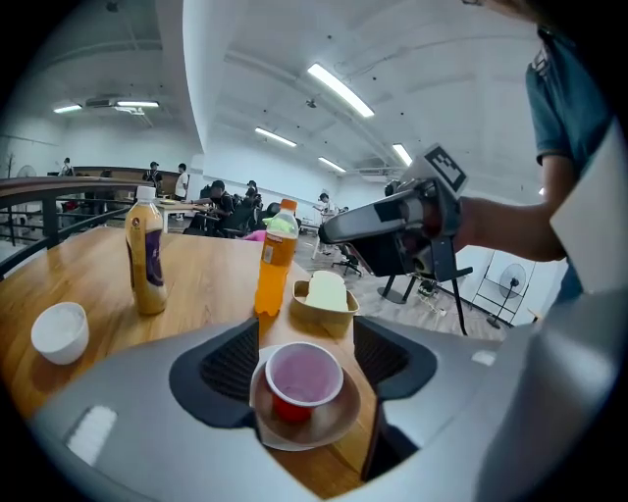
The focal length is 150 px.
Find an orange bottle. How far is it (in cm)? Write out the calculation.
Pixel: (282, 228)
Edge pixels: (262, 254), (291, 260)
Size in the image = √((291 − 262)² + (260 − 254)²) = 30 px
Real size ≈ 5.6 cm
Distance = focal length × real size ÷ size in the image = 150 × 5.6 ÷ 30 = 28.0 cm
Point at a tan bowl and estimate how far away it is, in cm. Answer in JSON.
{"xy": [306, 313], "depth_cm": 31.3}
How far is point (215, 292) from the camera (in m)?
0.319
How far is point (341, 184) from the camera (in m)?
6.266
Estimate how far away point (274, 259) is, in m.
0.269
